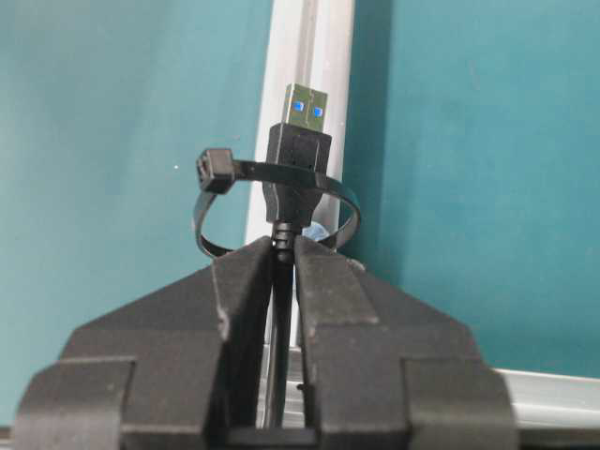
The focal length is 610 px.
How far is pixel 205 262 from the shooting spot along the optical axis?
0.705ft

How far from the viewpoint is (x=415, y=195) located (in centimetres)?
23.3

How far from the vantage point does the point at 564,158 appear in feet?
0.808

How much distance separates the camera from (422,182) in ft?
0.772

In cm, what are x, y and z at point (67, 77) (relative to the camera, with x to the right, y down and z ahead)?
(-8.7, -5.9, 23.1)

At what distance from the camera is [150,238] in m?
0.215

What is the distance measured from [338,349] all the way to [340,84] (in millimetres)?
154

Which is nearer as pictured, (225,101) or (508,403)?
(508,403)

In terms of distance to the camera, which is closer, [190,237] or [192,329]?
[192,329]

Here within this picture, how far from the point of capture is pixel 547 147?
0.810 ft

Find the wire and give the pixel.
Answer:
(297, 154)

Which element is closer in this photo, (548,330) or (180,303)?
(180,303)

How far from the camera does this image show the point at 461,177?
238 millimetres

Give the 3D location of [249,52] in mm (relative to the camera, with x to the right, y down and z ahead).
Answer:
(-19, -73, 244)

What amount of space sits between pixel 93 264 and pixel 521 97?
0.182 metres

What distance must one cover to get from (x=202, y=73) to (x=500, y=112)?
0.398ft

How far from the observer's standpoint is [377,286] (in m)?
0.103

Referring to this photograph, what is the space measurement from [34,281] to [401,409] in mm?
171
